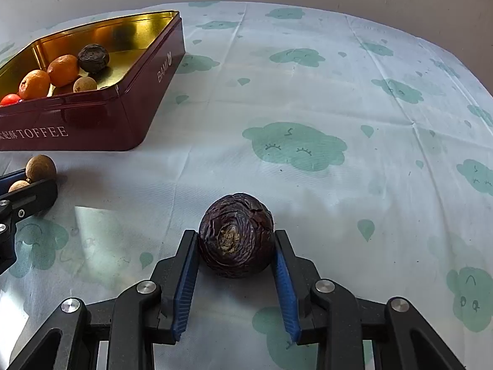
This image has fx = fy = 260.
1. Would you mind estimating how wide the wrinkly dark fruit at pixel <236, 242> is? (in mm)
33mm
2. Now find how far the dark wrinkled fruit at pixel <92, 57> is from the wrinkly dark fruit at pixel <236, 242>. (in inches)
10in
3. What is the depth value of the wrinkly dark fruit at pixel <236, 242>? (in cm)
10cm
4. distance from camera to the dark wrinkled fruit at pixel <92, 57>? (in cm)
24cm
